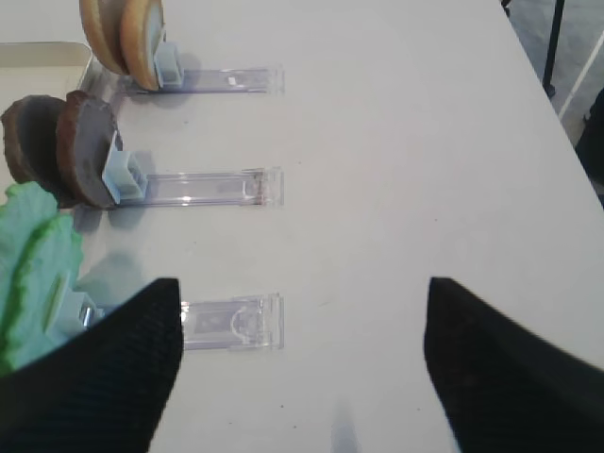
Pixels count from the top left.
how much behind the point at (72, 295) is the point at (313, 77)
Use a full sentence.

The offset in depth of the point at (313, 77) relative to the point at (72, 295) is 0.210 m.

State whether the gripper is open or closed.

The gripper is open, with a clear gap between its two dark fingers.

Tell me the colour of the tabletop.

The tabletop is white.

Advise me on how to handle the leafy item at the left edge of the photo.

Grip it gently by the white block attached to its side so the leafy part isn't bent or squashed.

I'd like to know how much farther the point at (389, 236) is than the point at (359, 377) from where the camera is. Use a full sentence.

The point at (389, 236) sits deeper in the scene than the point at (359, 377), by 0.064 m.

